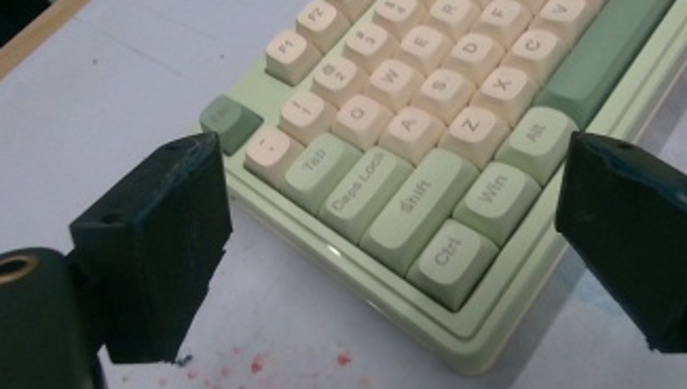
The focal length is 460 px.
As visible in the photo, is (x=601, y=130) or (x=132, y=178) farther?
(x=601, y=130)

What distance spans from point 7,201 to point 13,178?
0.053ft

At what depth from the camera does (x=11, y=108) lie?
0.313m

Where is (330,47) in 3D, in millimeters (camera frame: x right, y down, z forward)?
(-5, -60, 187)

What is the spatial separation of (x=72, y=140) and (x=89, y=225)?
9.25 inches

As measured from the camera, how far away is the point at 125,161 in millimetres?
245

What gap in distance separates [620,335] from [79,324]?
0.135 meters

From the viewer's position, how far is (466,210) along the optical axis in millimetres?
133

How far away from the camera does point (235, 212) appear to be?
20.2cm

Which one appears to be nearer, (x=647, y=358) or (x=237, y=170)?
(x=647, y=358)

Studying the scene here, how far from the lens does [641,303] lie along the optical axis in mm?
77

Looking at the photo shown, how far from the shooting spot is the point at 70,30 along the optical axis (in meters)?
0.342

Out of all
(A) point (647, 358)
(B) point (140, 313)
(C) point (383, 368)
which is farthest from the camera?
(C) point (383, 368)

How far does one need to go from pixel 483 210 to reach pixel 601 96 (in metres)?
0.057

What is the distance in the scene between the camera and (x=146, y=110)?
0.860 ft

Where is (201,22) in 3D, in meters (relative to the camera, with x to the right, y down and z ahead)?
(-0.088, -0.108, 0.289)

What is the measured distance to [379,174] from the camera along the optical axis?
0.148 meters

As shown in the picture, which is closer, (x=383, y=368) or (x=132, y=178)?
(x=132, y=178)

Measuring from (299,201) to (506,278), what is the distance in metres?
0.071

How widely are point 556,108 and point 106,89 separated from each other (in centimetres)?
26.0

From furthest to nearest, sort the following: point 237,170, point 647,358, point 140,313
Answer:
point 237,170 > point 647,358 > point 140,313

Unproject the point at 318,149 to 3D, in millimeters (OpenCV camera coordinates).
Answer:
(-9, -16, 160)

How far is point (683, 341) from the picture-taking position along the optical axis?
0.073 metres
